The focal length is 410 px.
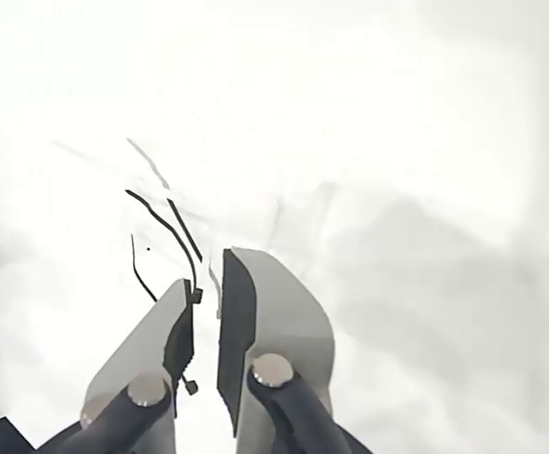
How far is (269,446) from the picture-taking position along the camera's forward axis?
0.07 metres

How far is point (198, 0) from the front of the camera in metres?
0.16

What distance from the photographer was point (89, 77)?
0.671 ft

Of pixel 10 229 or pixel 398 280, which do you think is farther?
pixel 10 229

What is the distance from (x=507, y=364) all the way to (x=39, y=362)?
0.34 m

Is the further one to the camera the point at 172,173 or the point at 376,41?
the point at 172,173

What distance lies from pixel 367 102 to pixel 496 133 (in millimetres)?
38

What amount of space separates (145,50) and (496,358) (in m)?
0.18

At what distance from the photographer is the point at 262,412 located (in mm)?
74

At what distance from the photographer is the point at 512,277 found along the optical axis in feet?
0.42

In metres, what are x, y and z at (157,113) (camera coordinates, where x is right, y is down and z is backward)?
(-0.053, -0.049, -0.185)

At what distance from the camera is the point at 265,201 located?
0.17 m

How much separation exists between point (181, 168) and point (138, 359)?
4.37 inches

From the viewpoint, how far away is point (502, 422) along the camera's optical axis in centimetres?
13.8

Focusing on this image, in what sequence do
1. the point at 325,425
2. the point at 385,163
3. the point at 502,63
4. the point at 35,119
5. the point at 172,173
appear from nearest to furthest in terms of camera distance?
the point at 325,425 < the point at 502,63 < the point at 385,163 < the point at 172,173 < the point at 35,119

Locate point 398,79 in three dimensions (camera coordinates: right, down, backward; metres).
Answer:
(0.037, -0.043, -0.132)

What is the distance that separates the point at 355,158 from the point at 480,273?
2.05 inches

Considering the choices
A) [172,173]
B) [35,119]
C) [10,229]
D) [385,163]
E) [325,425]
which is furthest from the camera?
[10,229]

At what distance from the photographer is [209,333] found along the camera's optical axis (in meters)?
0.20

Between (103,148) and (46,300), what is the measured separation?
0.473 feet

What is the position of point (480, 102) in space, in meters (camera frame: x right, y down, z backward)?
(0.056, -0.033, -0.123)

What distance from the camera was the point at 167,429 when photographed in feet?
0.25
